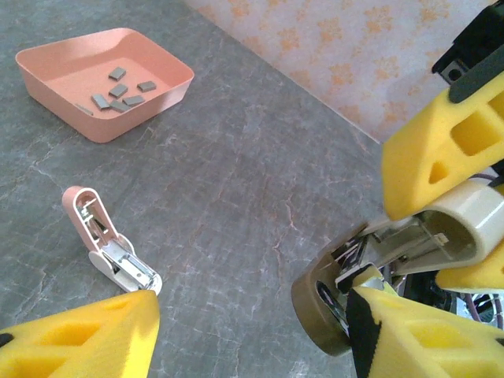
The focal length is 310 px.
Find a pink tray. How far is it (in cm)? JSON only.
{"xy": [65, 71], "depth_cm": 39.4}
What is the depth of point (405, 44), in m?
0.589
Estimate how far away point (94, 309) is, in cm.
7.7
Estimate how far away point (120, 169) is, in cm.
34.3
